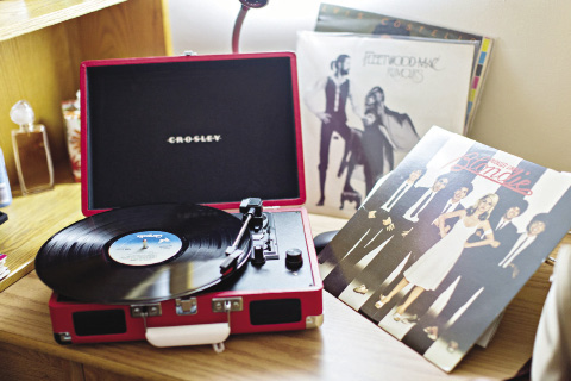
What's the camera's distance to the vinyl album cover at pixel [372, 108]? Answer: 1.49 m.
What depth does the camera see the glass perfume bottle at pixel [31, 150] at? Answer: 1.53 m.
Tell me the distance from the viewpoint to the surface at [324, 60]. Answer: 1.51 m.
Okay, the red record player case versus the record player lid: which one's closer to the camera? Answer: The red record player case.
